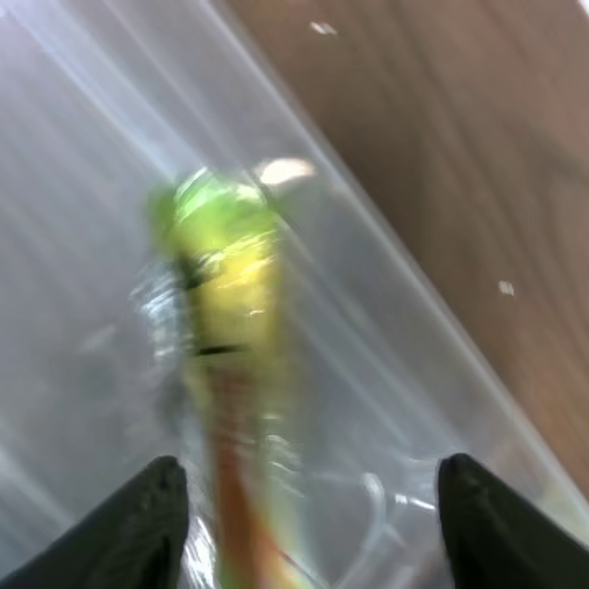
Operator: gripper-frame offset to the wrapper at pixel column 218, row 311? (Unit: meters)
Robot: 0.036 left, 0.030 down, 0.122 forward
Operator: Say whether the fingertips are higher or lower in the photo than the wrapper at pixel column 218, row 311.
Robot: lower
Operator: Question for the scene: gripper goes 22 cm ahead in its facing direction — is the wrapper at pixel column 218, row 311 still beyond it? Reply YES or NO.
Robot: NO
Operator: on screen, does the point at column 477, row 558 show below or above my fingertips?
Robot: below
